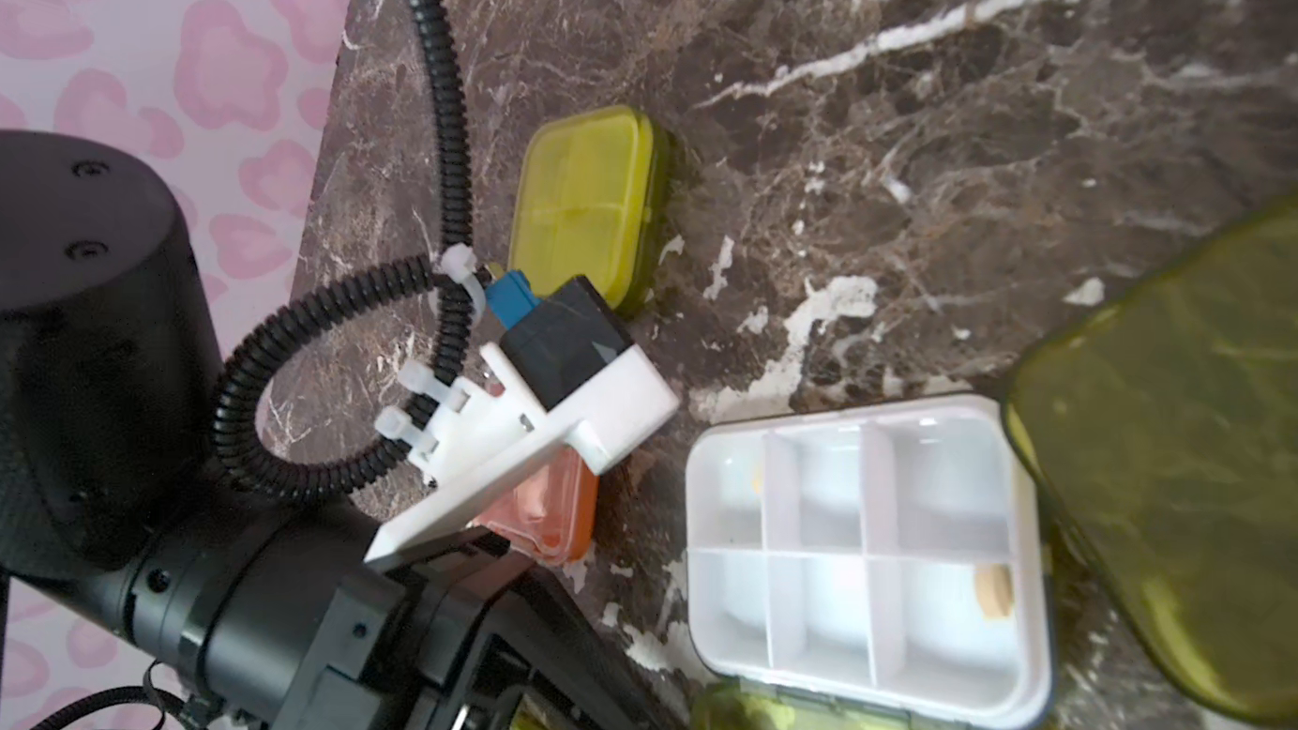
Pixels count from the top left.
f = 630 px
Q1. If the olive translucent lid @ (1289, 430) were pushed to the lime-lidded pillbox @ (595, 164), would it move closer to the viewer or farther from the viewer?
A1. farther

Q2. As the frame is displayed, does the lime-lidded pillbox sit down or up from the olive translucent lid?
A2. up

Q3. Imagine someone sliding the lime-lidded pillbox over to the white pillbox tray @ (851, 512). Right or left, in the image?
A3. right

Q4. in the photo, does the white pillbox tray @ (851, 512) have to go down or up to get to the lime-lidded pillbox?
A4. up

